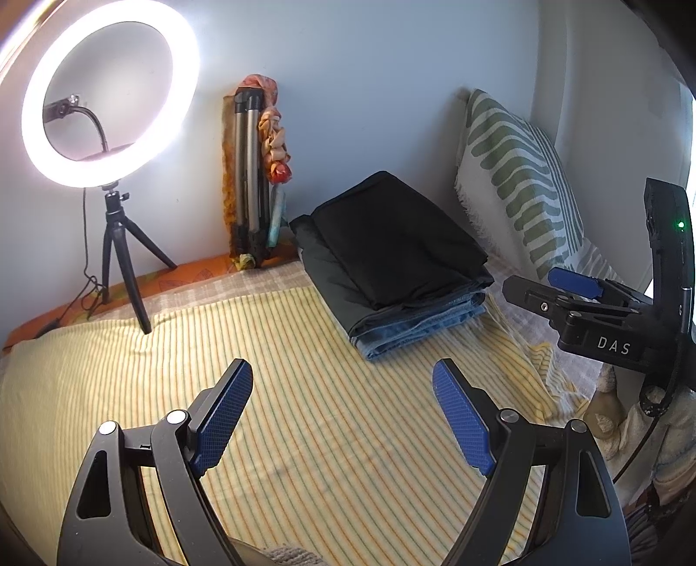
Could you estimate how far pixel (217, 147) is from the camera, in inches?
around 14.2in

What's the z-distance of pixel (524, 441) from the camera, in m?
around 0.054m

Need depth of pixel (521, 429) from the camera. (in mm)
around 59mm

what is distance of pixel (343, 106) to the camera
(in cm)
around 42.5cm

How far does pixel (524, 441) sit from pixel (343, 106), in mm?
around 545mm

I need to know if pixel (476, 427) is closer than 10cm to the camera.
yep

